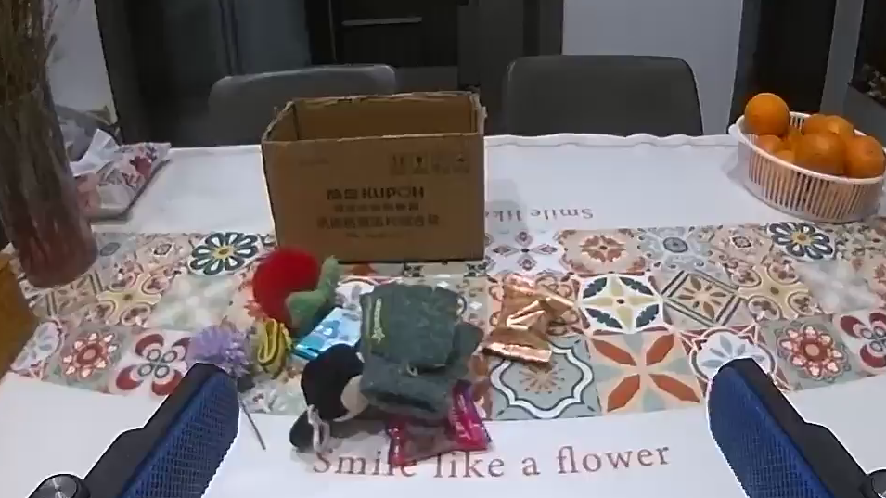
<question>Does the left side of the frame lie nearer to the red pompom than the right side does?
(a) yes
(b) no</question>
<answer>(a)</answer>
<question>Should someone behind the camera, looking the same way, grab the woven basket at pixel (800, 191) with their left or right hand if they want to reach across their body?
(a) right
(b) left</question>
<answer>(b)</answer>
